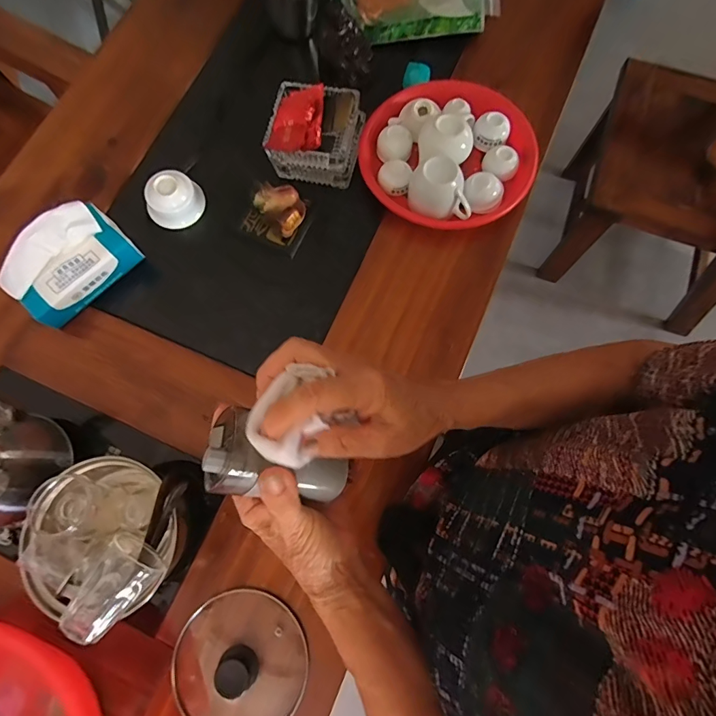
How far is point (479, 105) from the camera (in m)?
0.58
